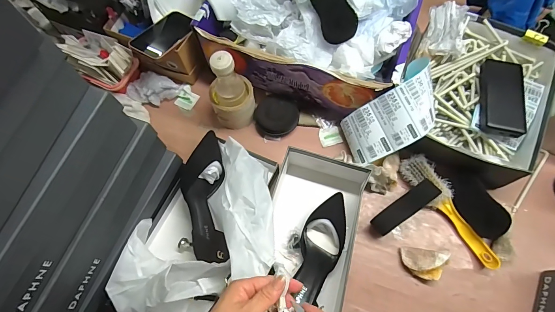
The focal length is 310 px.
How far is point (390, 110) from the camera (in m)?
0.558
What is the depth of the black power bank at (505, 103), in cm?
60.6
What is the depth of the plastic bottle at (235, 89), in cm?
61.5
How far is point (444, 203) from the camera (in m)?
0.567
